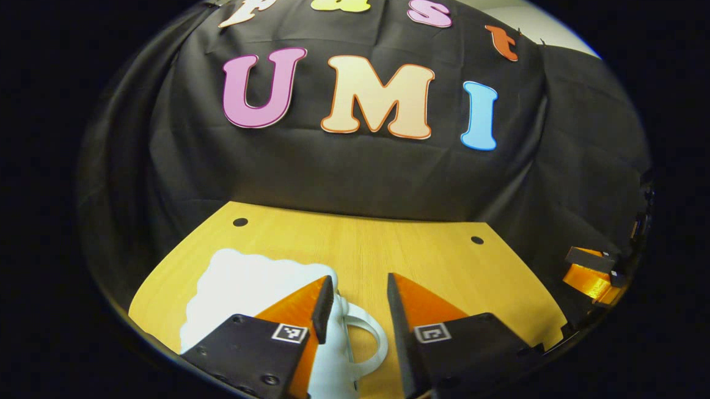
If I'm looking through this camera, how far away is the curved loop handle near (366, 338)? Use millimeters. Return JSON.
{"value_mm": 270}
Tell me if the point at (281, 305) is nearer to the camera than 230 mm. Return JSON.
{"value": true}
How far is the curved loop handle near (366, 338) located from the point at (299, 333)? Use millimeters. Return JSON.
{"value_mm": 304}
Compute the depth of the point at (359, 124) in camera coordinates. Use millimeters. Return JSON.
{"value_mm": 520}
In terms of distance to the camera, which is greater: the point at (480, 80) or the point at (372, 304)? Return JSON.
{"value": "point at (480, 80)"}
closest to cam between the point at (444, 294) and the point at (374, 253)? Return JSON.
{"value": "point at (444, 294)"}
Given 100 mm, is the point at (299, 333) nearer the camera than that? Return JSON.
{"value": true}
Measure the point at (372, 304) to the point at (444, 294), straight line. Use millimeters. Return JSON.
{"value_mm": 176}
